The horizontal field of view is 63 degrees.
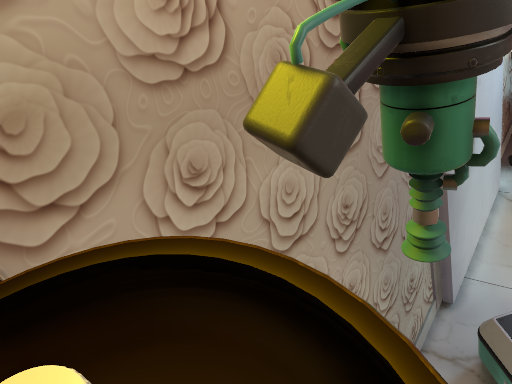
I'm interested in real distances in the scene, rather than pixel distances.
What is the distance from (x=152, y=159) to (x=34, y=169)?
0.471 feet

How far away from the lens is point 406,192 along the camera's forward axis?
1270 mm

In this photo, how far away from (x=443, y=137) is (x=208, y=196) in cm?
46.4

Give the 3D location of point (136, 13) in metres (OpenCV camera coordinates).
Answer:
(-0.138, -0.206, 0.484)

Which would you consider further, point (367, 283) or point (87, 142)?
point (367, 283)

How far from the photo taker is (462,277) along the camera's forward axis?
5.809 ft

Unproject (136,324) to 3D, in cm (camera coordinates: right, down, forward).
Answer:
(-7.6, 8.4, 26.7)

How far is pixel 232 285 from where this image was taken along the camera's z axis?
0.242 meters

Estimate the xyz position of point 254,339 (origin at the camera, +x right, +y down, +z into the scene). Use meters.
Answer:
(-0.001, 0.082, 0.234)

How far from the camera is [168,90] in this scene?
1.752ft

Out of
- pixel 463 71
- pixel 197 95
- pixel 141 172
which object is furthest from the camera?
pixel 197 95

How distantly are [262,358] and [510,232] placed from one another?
2069mm

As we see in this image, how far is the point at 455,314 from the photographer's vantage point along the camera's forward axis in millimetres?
1679

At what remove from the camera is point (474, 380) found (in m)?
1.455

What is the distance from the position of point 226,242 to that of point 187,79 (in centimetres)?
38.0

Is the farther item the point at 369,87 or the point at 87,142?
the point at 369,87

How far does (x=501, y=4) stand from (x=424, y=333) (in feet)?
5.527

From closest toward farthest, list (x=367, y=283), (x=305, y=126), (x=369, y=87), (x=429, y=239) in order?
(x=305, y=126), (x=429, y=239), (x=369, y=87), (x=367, y=283)

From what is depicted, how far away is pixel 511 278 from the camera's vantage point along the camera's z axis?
173.9 centimetres

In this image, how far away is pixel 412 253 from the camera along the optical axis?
221 mm

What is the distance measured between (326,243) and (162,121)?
1.682 feet

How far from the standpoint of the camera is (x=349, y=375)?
0.188m
